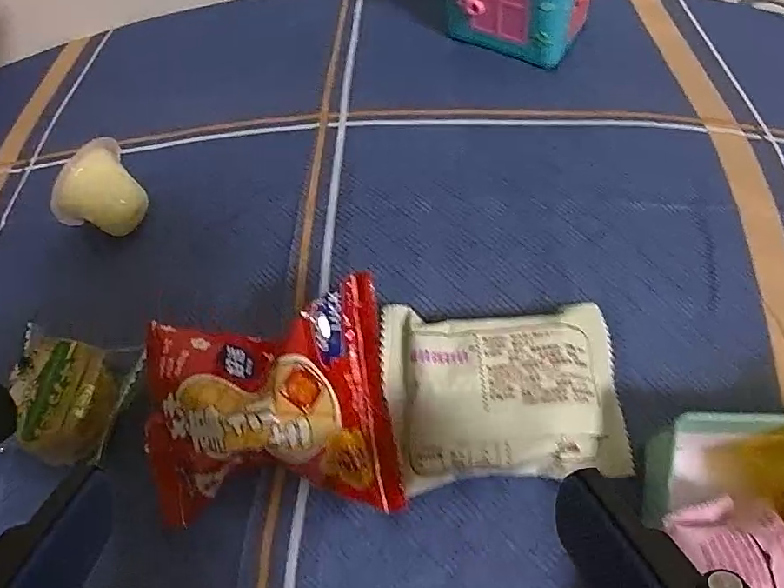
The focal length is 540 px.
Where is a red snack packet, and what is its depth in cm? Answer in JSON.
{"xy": [300, 399], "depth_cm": 14.7}
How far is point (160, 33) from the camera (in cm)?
33.7
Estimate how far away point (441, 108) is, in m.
0.247
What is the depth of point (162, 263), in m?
0.232
